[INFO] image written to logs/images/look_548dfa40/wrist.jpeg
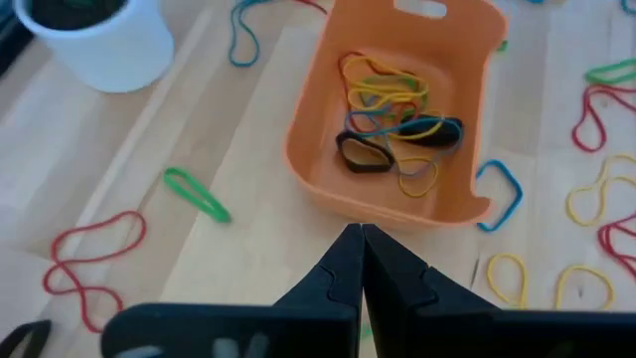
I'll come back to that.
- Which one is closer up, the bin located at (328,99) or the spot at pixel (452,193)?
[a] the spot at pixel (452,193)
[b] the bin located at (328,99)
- a
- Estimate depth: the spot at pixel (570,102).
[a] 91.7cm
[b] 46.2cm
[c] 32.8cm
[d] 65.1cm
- c
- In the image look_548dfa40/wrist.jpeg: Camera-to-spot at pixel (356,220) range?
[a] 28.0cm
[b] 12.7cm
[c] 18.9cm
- a
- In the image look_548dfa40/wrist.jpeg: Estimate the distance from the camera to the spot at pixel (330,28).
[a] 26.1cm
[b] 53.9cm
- a
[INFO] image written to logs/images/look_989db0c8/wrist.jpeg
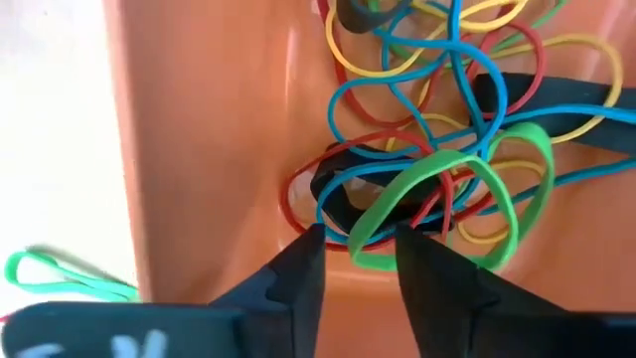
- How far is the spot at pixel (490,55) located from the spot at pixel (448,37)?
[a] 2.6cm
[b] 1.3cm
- a
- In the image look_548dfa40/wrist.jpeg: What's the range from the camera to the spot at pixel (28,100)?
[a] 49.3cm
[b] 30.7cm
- b
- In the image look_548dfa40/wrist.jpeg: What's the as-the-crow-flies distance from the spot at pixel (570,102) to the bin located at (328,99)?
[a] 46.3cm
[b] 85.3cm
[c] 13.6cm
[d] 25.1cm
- d
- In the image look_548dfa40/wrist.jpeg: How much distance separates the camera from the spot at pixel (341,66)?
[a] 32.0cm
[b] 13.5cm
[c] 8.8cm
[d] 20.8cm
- a
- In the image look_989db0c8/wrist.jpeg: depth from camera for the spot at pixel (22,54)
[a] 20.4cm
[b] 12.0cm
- b
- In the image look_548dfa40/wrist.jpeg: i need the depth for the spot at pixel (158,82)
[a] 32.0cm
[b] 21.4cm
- a
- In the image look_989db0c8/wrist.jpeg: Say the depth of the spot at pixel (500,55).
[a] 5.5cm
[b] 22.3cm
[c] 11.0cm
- c
